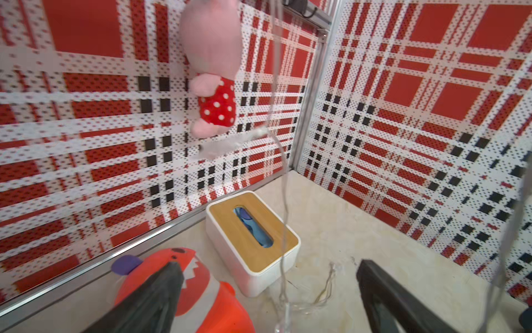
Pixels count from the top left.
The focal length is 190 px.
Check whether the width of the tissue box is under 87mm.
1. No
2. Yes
1
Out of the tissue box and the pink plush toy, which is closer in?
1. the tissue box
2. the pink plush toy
2
